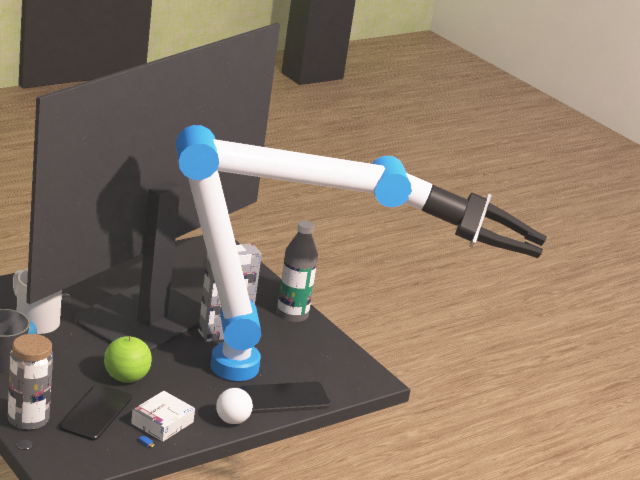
The box at (163, 416) appears at a camera distance of 7.7 feet.
Straight-line distance, the monitor at (136, 178) to the spot at (106, 414): 1.3 feet.
Out of the spot at (521, 113) and the monitor at (136, 178), closest to the camera is the monitor at (136, 178).
